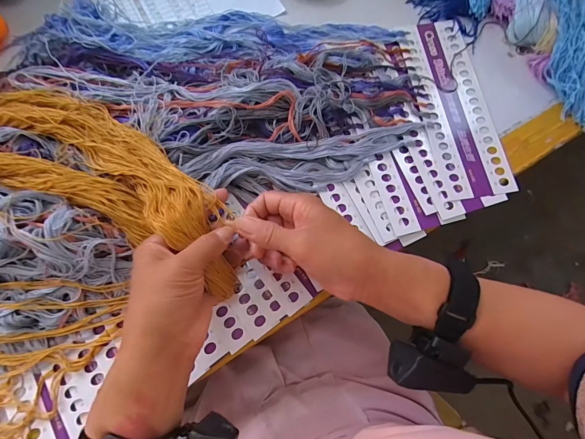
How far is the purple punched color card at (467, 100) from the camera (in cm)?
39.7
